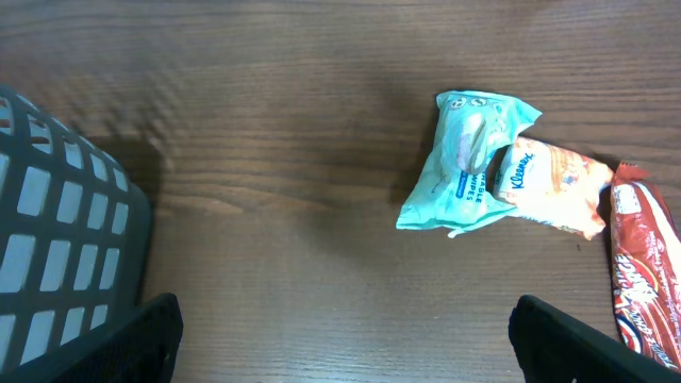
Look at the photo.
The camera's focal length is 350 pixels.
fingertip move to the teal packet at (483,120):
right: 99 mm; up: 11 mm; forward: 167 mm
